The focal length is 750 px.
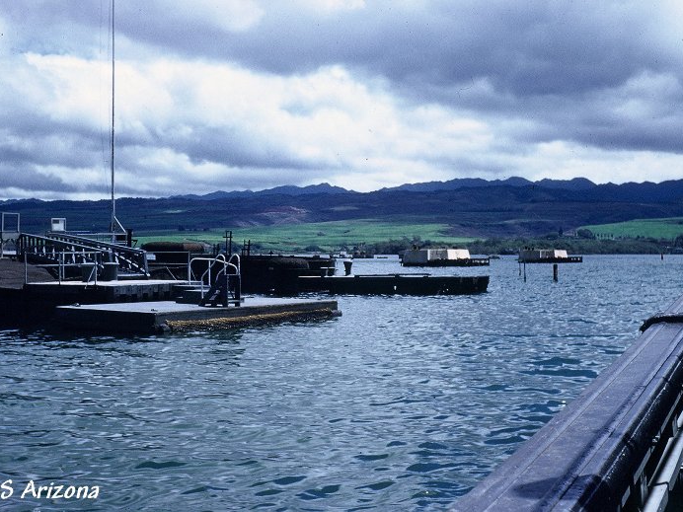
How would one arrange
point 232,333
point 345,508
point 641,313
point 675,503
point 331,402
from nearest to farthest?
point 675,503 → point 345,508 → point 331,402 → point 232,333 → point 641,313

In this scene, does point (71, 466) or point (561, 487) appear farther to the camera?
point (71, 466)

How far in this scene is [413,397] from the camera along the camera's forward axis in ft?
58.1

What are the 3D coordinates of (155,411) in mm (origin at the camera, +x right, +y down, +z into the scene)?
(-3824, 3207, 15452)

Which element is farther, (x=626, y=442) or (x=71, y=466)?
(x=71, y=466)

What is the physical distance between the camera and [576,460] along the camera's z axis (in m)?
3.20

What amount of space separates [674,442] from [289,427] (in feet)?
31.3

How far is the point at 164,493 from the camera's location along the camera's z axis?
10275 mm

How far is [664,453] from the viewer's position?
210 inches

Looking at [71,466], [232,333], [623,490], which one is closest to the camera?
[623,490]

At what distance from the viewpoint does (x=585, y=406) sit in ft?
12.8

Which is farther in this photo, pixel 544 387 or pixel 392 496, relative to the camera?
pixel 544 387

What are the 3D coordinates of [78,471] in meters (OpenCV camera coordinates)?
(-3.96, 3.24, 11.31)

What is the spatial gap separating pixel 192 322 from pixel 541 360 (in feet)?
40.4

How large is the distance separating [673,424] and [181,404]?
12.3m

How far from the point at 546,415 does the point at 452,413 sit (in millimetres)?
1943

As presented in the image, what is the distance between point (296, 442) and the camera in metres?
13.1

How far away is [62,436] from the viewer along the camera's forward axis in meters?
13.4

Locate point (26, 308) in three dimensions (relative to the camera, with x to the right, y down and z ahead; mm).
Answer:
(-12832, 2131, 30613)

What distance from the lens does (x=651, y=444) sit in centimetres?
424

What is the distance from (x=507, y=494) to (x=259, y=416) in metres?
12.6

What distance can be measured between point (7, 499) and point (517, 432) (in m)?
8.72

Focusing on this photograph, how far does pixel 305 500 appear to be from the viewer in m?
10.1
